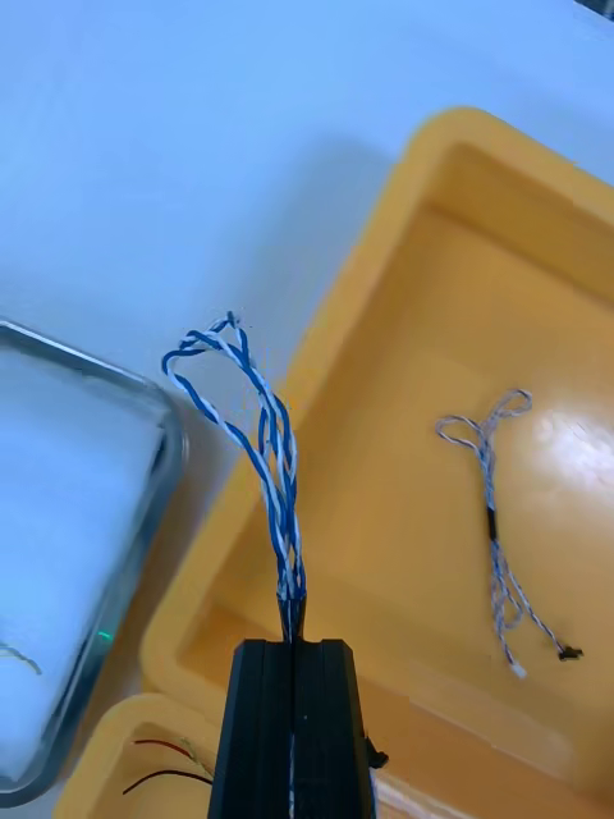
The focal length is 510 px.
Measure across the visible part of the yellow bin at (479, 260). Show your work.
Physical size ≈ 33.1 cm
Edge pixels: (447, 114), (447, 803)
Size in the image = 803 - 114 = 689 px
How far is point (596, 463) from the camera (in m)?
0.297
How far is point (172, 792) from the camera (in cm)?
30.9
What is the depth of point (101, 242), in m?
0.287
